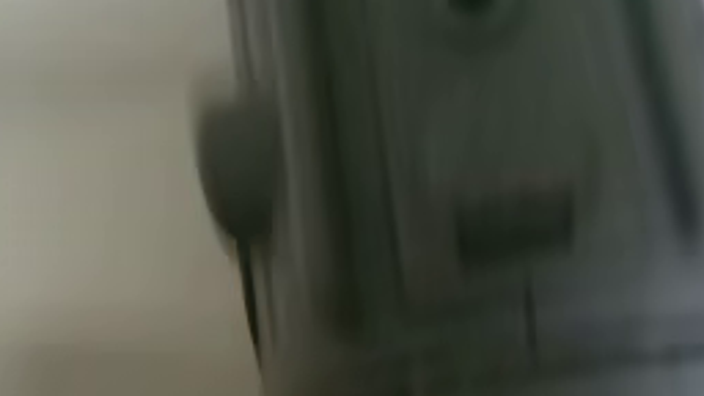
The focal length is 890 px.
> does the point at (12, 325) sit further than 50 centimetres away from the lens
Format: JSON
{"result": false}
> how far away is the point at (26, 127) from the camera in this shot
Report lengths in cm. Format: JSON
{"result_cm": 25.7}
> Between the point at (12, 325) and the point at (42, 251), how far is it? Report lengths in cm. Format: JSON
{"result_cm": 2.0}
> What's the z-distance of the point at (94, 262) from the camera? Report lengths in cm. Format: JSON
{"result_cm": 24.1}
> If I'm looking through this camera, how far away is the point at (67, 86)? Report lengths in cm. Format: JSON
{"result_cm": 25.9}
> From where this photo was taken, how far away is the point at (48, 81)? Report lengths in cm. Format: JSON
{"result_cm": 26.1}
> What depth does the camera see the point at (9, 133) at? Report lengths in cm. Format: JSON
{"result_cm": 25.8}
